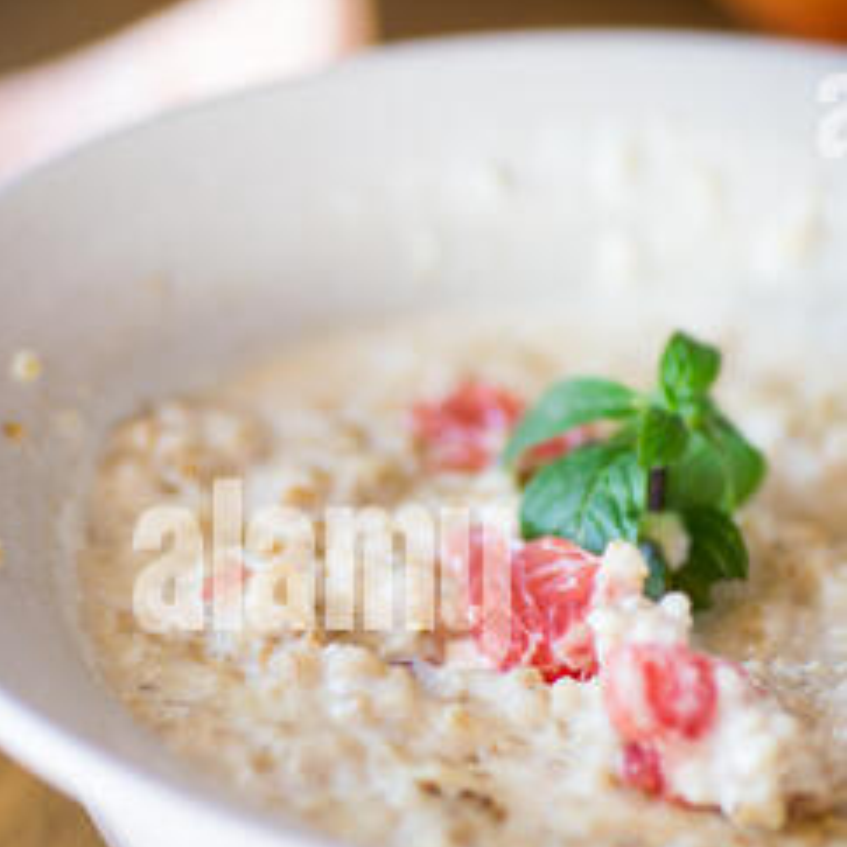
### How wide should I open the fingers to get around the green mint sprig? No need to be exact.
33 millimetres

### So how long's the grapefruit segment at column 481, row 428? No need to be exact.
26 millimetres

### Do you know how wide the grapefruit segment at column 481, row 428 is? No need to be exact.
13 millimetres

